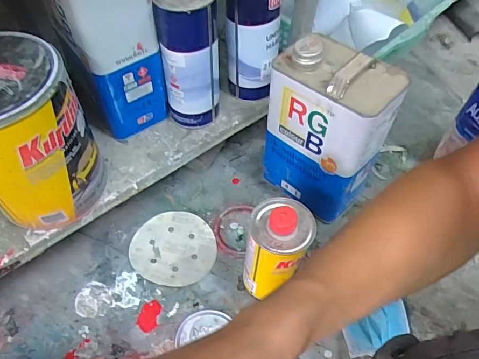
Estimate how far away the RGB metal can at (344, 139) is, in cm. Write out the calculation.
Edge pixels: (354, 49), (290, 197)
Real span ~ 25.7 cm
Span in the image = sqrt((354 - 290)**2 + (197 - 49)**2) = 161 px
Focal length ~ 390 px
Distance from the camera = focal length * real span / span in the image = 390 * 25.7 / 161 = 62.3 cm
